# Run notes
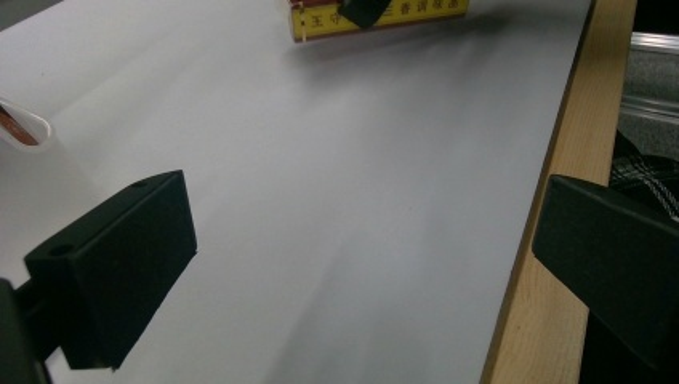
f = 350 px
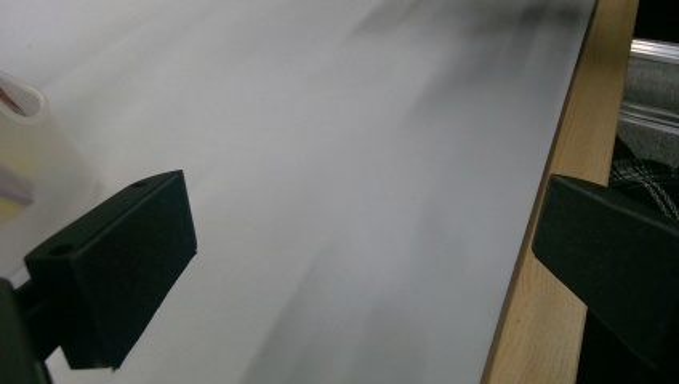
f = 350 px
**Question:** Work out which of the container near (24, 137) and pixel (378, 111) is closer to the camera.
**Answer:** the container near (24, 137)

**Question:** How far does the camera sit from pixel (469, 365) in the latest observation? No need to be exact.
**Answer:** 122 millimeters

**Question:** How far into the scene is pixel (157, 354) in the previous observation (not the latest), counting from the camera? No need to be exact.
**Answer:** 137 millimeters

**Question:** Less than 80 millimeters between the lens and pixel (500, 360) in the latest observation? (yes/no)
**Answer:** no

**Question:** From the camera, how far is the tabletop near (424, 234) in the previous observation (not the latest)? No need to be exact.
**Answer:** 158 millimeters

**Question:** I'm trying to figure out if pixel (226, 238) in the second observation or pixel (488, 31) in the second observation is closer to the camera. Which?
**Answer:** pixel (226, 238) in the second observation

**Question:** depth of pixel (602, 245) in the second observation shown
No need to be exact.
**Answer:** 74 millimeters

